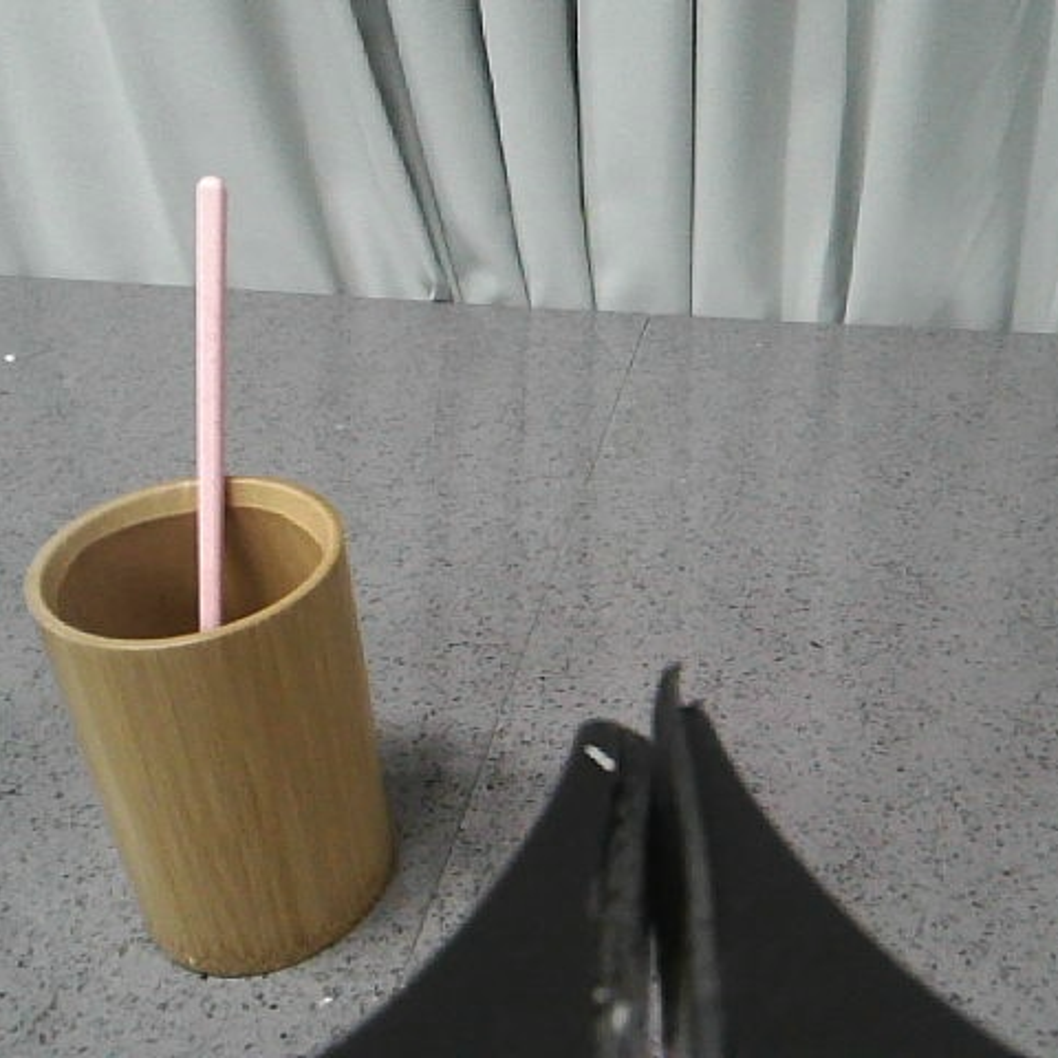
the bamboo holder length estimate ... 14.9 cm
